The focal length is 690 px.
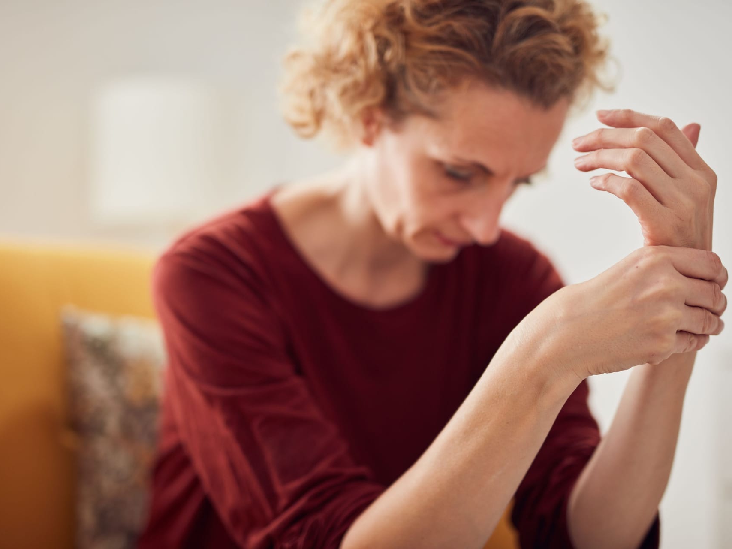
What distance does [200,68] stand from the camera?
2.44m

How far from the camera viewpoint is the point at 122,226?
2.26 m

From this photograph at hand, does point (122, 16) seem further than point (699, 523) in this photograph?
Yes

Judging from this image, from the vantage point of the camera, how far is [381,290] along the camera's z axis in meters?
1.04

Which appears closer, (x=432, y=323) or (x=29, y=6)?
(x=432, y=323)

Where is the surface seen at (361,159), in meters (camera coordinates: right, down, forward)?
(-0.01, -0.17, 0.99)

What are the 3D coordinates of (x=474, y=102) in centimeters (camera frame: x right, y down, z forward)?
(11, -18, 73)

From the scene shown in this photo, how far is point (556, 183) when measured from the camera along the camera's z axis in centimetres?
172

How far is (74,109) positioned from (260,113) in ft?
2.30

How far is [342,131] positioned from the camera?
94 centimetres

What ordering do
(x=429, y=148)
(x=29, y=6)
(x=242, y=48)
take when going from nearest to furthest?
1. (x=429, y=148)
2. (x=29, y=6)
3. (x=242, y=48)

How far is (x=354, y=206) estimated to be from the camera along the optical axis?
1049 millimetres

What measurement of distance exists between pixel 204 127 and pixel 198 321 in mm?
1343

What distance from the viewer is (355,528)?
2.26 ft

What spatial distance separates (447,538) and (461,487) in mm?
54

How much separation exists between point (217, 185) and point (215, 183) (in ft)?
0.05

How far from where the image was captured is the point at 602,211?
137cm

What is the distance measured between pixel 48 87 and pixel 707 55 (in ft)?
5.87

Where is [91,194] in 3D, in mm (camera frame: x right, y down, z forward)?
(-842, -244, 2114)

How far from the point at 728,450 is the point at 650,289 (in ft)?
1.20

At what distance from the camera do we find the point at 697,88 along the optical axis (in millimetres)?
1046

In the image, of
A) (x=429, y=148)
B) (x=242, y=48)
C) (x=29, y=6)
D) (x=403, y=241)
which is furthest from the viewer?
(x=242, y=48)

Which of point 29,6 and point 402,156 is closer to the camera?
point 402,156
